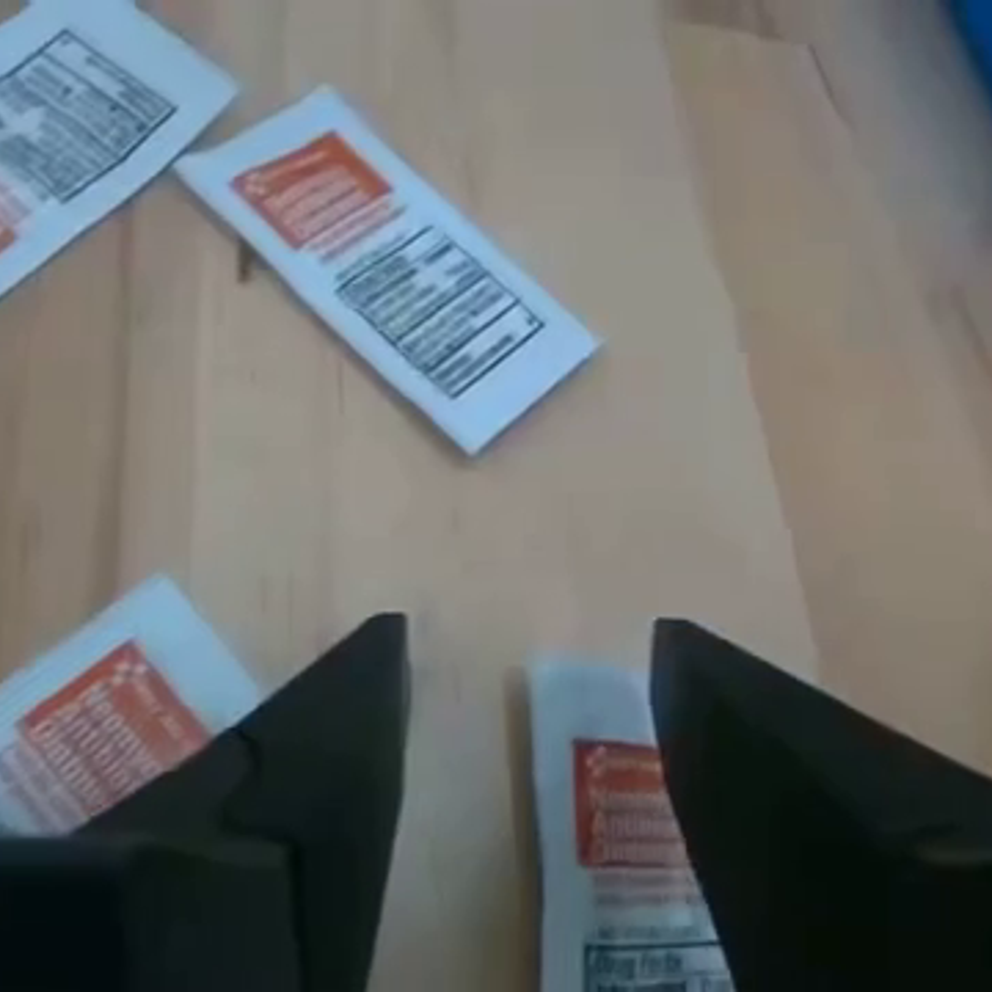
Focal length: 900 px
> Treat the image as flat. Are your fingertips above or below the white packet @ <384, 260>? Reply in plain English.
The fingertips appear below the white packet @ <384, 260> in the image.
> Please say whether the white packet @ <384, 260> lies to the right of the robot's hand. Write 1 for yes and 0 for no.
0
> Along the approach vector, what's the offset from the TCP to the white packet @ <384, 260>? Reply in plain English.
The white packet @ <384, 260> is 4.5 centimeters ahead.
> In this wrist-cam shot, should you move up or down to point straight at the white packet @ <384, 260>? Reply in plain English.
Move the hand up.
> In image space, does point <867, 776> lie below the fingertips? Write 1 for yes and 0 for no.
1.
